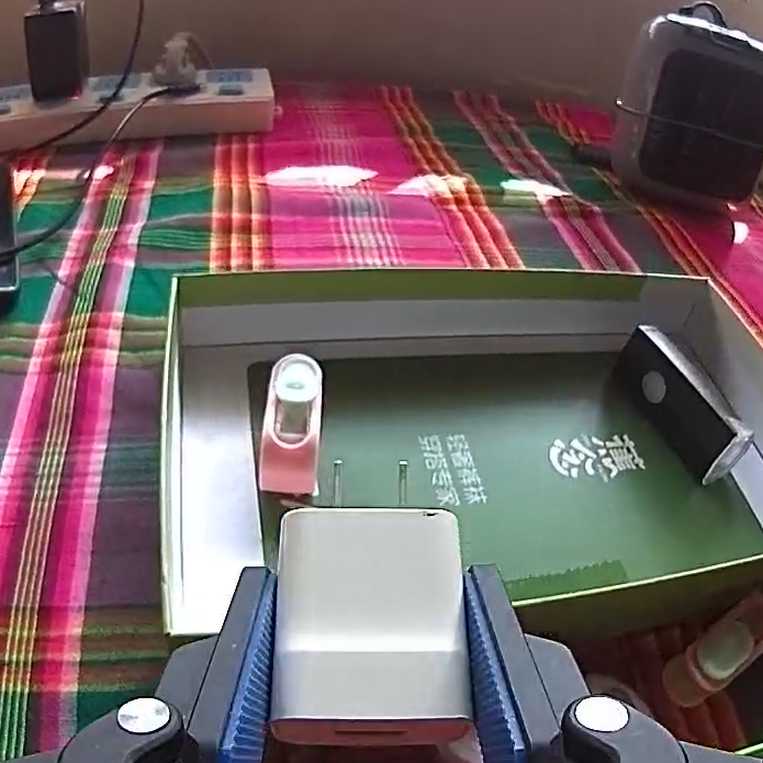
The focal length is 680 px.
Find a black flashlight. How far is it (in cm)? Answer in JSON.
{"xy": [679, 399], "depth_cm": 24.5}
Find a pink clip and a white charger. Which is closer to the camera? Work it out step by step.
Pink clip: pixel (290, 422), depth ≈ 21.6 cm
White charger: pixel (371, 613), depth ≈ 10.6 cm
Compare the depths: 10.6 < 21.6
Closer: white charger
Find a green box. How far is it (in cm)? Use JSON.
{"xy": [191, 434], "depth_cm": 23.2}
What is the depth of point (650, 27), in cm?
36.6
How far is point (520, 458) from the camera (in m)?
0.241
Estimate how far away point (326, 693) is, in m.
0.098
